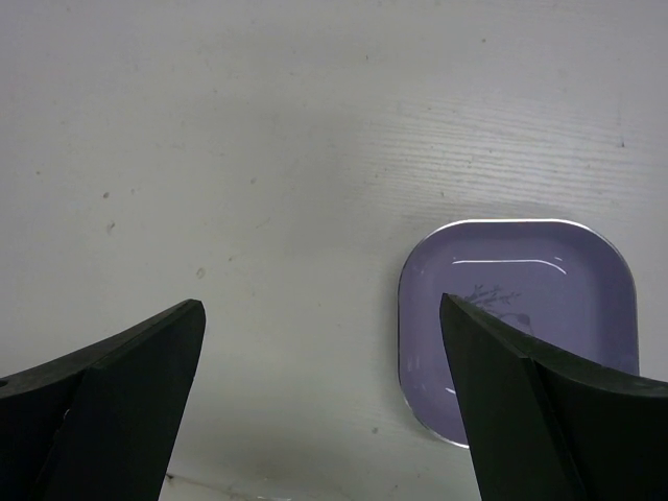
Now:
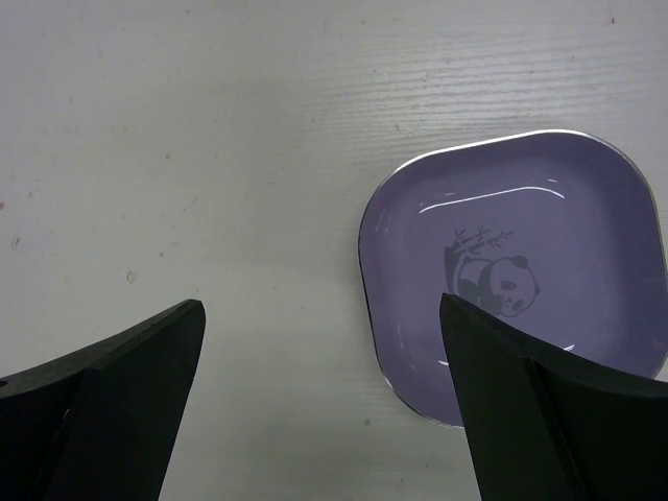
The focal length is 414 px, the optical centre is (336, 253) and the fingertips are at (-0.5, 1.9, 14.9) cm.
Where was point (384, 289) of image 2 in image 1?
[413, 318]
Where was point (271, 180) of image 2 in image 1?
[334, 216]
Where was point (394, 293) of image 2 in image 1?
[419, 324]
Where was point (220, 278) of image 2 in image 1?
[274, 289]
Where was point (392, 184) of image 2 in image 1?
[434, 238]
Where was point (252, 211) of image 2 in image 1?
[312, 238]
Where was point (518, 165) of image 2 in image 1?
[533, 242]
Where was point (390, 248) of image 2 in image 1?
[423, 288]
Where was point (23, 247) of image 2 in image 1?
[116, 232]
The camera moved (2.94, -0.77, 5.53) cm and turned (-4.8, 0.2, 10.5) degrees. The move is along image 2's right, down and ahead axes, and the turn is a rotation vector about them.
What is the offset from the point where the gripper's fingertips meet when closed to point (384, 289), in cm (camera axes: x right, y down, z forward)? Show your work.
Match in image 1: (413, 318)
Lens distortion: small
With the camera's turn undone = (413, 318) rotated by (4.8, -0.2, -10.5) degrees = (418, 268)
Shift in x = 418 - 384 = 34 px
Pixels from centre = 418 - 336 = 82 px
Depth = (focal length × move right - pixels from centre × move ahead) / shift = (414 × 2.94 - 82 × 5.53) / 34 = (1217.16 - 453.46) / 34 = 763.7 / 34 = 22.5 cm
Right of the camera = (x - centre x) × depth / focal length = (384 - 336) × 22.5 / 414 = 2.6 cm
Down from the camera = (y - centre y) × depth / focal length = (289 - 253) × 22.5 / 414 = 2.0 cm
From the fingertips = (right, down, depth) - fingertips = (2.6, 2.0, 22.5) - (-0.5, 1.9, 14.9) = (3.1, 0.1, 7.6) cm
Between the fingers? no
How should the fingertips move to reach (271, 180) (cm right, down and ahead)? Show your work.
Match in image 1: (334, 216)
Lens distortion: small
With the camera's turn undone = (334, 216) rotated by (4.8, -0.2, -10.5) degrees = (323, 182)
Shift in x = 323 - 271 = 52 px
Pixels from centre = 323 - 336 = -13 px
Depth = (focal length × move right - pixels from centre × move ahead) / shift = (414 × 2.94 - (-13) × 5.53) / 52 = (1217.16 - (-71.89)) / 52 = 1289.05 / 52 = 24.8 cm
Right of the camera = (x - centre x) × depth / focal length = (271 - 336) × 24.8 / 414 = -3.9 cm
Down from the camera = (y - centre y) × depth / focal length = (180 - 253) × 24.8 / 414 = -4.4 cm
From the fingertips = (right, down, depth) - fingertips = (-3.9, -4.4, 24.8) - (-0.5, 1.9, 14.9) = (-3.4, -6.3, 9.9) cm
Between the fingers? no
